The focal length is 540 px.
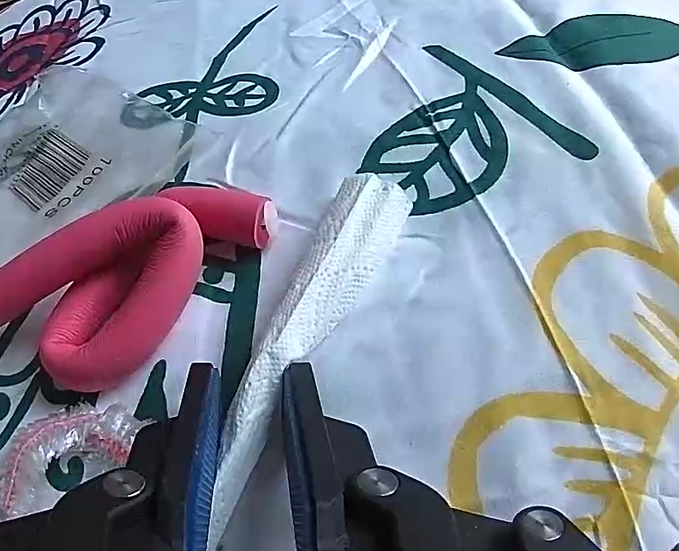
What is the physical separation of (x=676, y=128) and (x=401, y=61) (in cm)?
10.6

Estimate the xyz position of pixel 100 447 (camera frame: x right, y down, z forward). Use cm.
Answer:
(-6.2, 4.7, 12.9)

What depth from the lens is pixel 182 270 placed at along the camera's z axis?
13.8 cm

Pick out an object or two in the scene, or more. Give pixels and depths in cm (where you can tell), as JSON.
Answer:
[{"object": "pink foam roller", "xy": [112, 288], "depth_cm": 14.5}, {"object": "barcoded clear bag", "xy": [60, 166]}, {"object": "white mesh strip", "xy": [332, 271]}]

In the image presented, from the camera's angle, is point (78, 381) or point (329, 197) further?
point (329, 197)

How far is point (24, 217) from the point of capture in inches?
7.25

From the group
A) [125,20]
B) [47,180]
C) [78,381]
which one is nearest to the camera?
[78,381]

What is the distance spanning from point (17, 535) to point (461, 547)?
6.6 cm

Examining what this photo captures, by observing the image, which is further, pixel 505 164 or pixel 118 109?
pixel 118 109

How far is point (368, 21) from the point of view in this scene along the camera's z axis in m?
0.217

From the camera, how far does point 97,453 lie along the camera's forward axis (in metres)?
0.128

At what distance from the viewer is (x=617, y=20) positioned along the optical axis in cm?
18.9

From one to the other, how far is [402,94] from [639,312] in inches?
4.33

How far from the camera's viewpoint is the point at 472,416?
0.119 m

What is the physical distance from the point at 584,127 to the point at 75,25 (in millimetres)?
305

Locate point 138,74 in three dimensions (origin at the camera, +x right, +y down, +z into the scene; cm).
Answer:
(-9.4, -9.6, 23.2)

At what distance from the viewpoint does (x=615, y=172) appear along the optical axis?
0.481ft

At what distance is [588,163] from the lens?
15.1cm
